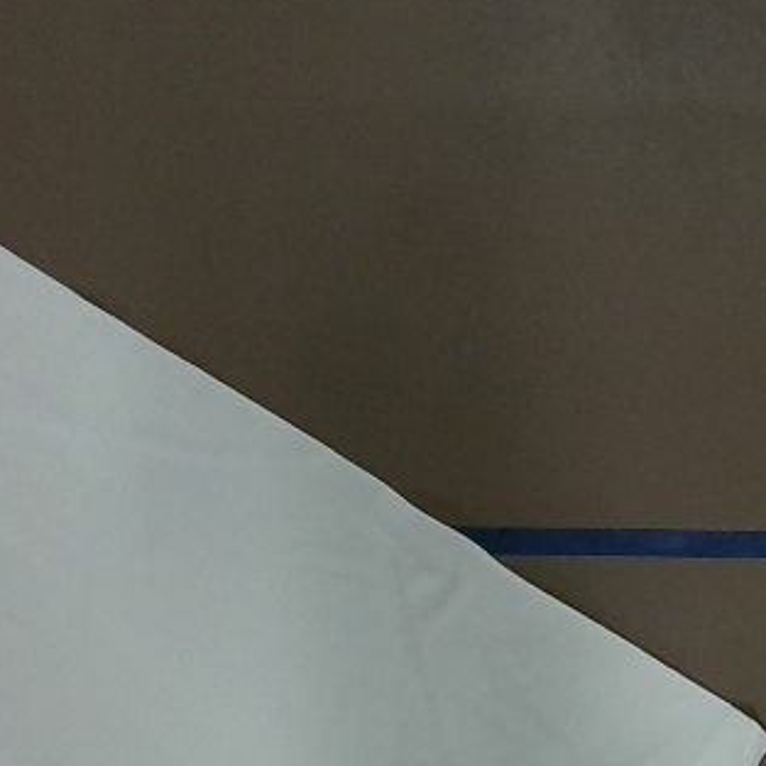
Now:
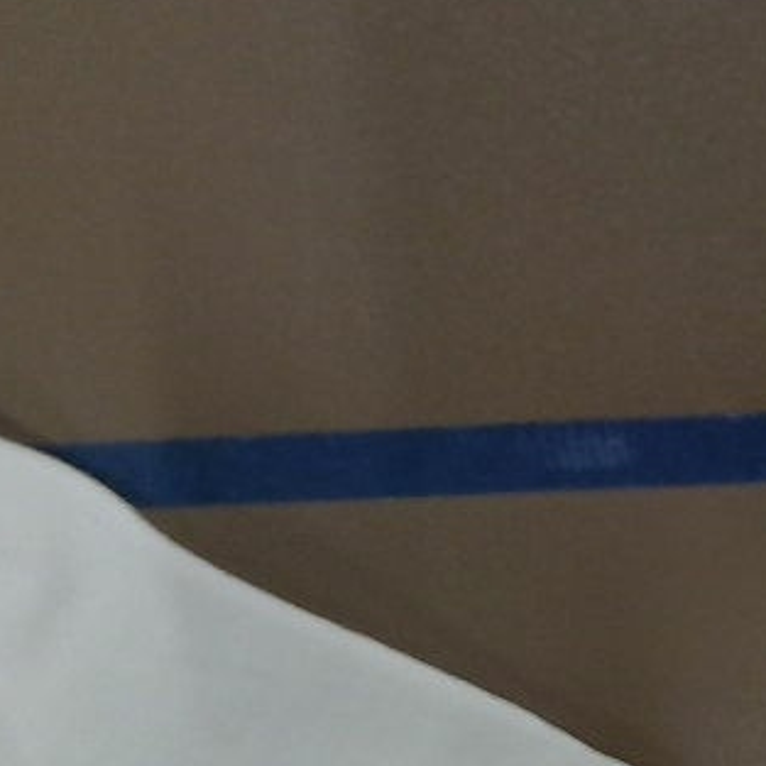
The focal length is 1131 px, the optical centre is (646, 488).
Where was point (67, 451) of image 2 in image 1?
[459, 531]
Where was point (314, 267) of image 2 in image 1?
[567, 465]
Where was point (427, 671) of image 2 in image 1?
[595, 629]
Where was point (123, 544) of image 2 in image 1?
[478, 569]
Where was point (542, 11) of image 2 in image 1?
[661, 378]
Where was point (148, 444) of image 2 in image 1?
[492, 530]
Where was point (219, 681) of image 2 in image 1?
[509, 629]
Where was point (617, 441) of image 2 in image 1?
[679, 539]
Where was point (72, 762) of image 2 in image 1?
[442, 661]
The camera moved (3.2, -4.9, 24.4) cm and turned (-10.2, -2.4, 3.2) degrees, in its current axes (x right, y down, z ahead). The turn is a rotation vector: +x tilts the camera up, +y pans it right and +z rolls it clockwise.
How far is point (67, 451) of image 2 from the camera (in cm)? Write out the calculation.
Match in image 1: (459, 531)
Lens distortion: small
Without the rotation = (459, 531) rotated by (10.2, 2.4, -3.2) degrees = (503, 338)
Parallax in x = 503 - 67 = 436 px
Pixels from centre = 503 - 646 = -143 px
Depth = (focal length × move right - pixels from centre × move ahead) / parallax = (1131 × 3.2 - (-143) × 24.4) / 436 = (3619.2 - (-3489.2)) / 436 = 7108.4 / 436 = 16.3 cm
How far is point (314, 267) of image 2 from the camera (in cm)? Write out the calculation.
Match in image 1: (567, 465)
Lens distortion: small
Without the rotation = (567, 465) rotated by (10.2, 2.4, -3.2) degrees = (607, 264)
Parallax in x = 607 - 314 = 293 px
Pixels from centre = 607 - 646 = -39 px
Depth = (focal length × move right - pixels from centre × move ahead) / parallax = (1131 × 3.2 - (-39) × 24.4) / 293 = (3619.2 - (-951.6)) / 293 = 4570.8 / 293 = 15.6 cm
